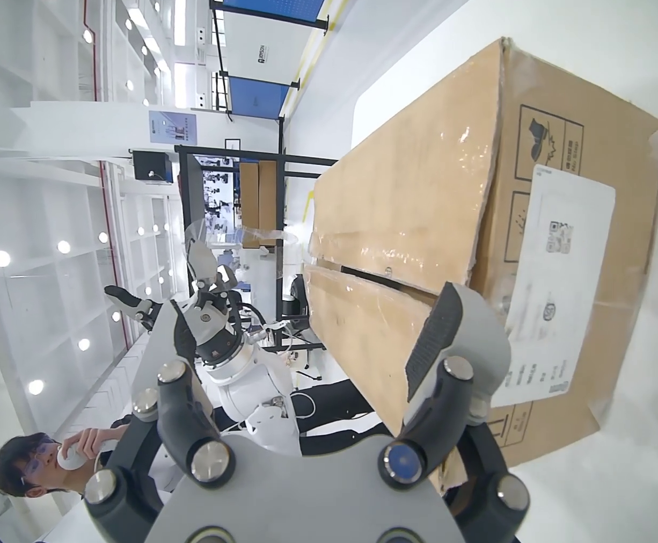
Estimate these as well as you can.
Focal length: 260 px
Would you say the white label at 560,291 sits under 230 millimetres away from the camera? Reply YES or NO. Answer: YES
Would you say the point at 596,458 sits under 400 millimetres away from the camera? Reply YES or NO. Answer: YES
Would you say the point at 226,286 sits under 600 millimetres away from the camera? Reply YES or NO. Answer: YES
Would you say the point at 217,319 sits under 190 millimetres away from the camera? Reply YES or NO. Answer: NO
